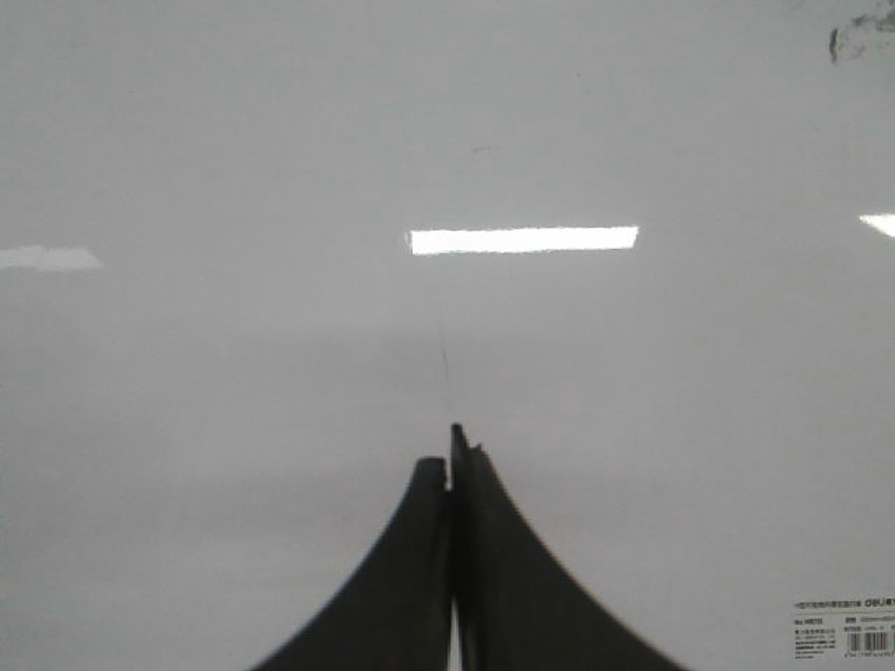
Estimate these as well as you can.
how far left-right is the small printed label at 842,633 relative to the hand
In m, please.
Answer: 0.184 m right or so.
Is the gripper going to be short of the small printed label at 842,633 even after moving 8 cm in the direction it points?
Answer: yes
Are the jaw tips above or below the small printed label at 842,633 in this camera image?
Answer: In the camera image, the jaw tips are above the small printed label at 842,633.
